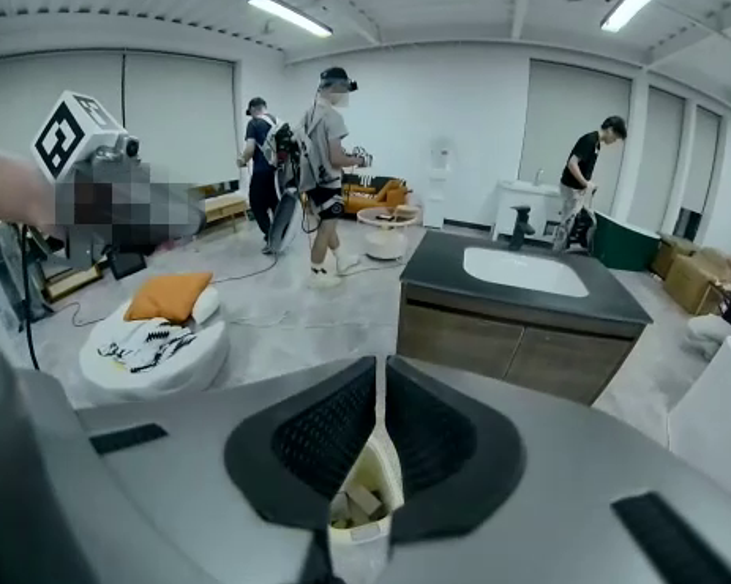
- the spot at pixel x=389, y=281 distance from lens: 2.11 m
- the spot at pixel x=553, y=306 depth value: 0.55 m
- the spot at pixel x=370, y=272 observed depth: 2.27 m
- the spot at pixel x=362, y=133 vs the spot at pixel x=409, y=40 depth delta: 1.13 m
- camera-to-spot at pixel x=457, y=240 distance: 0.95 m
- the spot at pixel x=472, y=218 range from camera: 3.21 m
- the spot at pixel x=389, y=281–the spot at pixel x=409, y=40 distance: 3.35 m
